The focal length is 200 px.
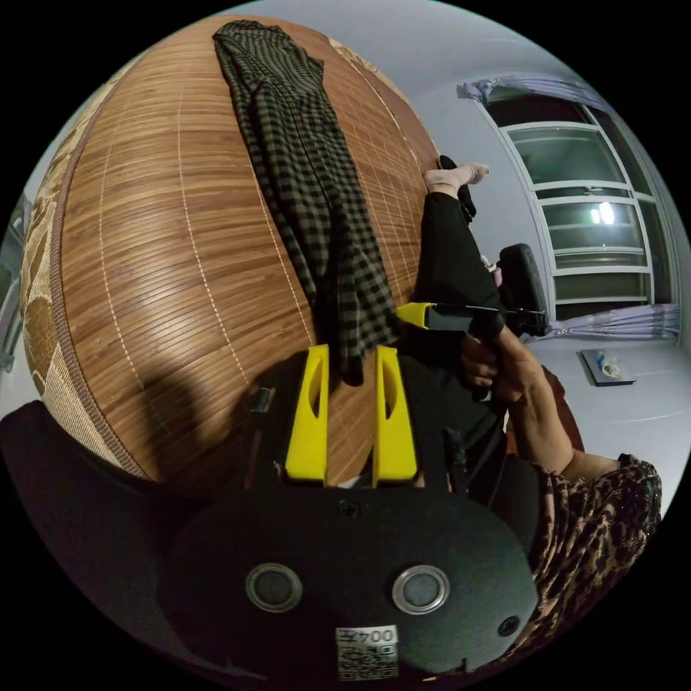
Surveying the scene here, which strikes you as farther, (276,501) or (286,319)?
(286,319)

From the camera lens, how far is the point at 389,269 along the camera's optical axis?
0.309m

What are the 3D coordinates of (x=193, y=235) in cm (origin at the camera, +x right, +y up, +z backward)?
(-11.5, 8.8, -11.0)

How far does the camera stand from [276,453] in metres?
0.066

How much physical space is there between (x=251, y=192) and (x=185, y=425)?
0.658 ft

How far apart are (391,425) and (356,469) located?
0.211 metres

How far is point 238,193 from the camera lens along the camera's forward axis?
0.430ft

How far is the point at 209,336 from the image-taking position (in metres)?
0.124

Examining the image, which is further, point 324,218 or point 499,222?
point 499,222

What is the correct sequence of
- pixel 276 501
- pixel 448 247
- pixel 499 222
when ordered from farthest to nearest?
pixel 499 222 > pixel 448 247 > pixel 276 501

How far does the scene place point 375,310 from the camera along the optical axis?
0.235m

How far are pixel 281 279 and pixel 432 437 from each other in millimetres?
166

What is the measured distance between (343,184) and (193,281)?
21.5 cm

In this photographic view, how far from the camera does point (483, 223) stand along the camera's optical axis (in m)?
1.410

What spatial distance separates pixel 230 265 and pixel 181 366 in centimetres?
8.3

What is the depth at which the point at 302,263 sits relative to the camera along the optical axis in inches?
6.96

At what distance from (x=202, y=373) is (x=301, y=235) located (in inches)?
5.66

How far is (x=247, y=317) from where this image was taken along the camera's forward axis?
0.146 meters

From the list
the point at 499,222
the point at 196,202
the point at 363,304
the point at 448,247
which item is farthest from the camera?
the point at 499,222

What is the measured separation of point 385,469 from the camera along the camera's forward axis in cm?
6.2

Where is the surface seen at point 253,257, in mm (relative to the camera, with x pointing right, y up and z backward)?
(-80, 80, -148)

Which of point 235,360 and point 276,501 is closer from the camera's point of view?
point 276,501

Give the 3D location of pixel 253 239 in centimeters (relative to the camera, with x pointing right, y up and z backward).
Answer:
(-8.1, 9.7, -14.7)
